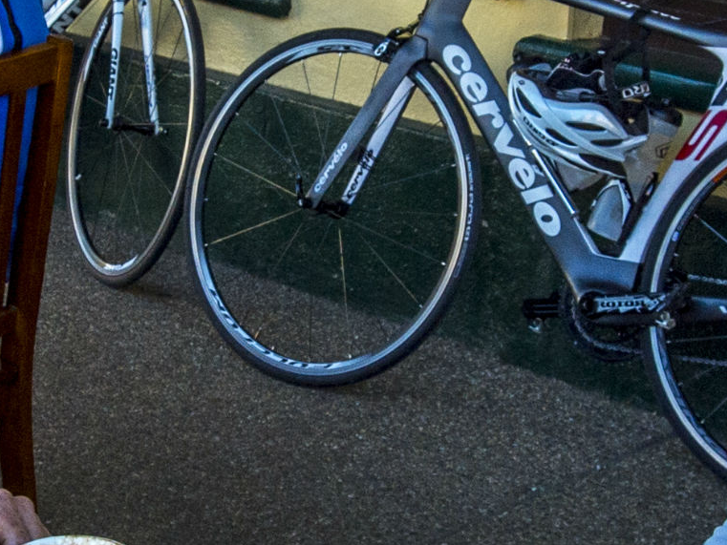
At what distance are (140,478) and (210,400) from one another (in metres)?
0.49

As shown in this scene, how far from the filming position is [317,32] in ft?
15.0

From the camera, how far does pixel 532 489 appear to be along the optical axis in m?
4.09

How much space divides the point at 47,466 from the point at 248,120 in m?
1.19

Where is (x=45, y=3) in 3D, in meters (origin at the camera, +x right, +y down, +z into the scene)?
(-0.80, -0.68, 5.45)

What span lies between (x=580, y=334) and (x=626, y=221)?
0.88 ft

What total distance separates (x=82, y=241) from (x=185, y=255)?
257mm

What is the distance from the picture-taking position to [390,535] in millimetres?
3865

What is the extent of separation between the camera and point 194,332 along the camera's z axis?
16.4ft

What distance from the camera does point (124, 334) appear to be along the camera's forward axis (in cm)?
497

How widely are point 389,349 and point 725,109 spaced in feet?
3.36

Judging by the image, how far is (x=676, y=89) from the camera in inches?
171

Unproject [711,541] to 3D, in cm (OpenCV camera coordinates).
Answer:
(36, 28, 218)

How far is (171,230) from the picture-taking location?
5.13 metres

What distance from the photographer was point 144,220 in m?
5.44

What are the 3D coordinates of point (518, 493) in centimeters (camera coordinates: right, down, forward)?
(30, 42, 407)

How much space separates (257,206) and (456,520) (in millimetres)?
1401

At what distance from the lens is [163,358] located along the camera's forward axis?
4.82 metres
